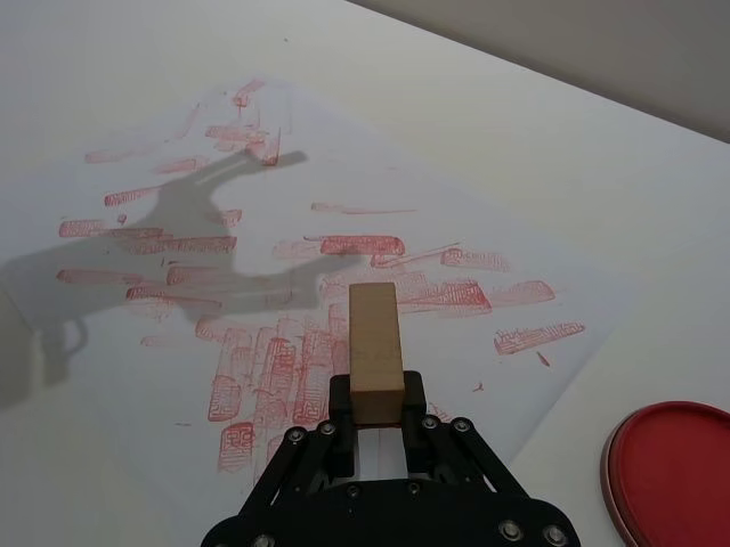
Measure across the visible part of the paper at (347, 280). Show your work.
Physical span ≈ 21.5 cm
Edges: (86, 401), (500, 210)
Span in the image = √((500 - 86)² + (401 - 210)²) = 456 px
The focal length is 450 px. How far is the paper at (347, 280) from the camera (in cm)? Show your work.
Depth = focal length · physical span / span in the image = 450 · 21.5 / 456 = 21.2 cm
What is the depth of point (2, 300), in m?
0.209
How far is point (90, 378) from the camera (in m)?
0.184
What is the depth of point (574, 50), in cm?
32.4
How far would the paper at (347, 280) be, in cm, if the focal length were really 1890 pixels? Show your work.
Depth = focal length · physical span / span in the image = 1890 · 21.5 / 456 = 89.1 cm
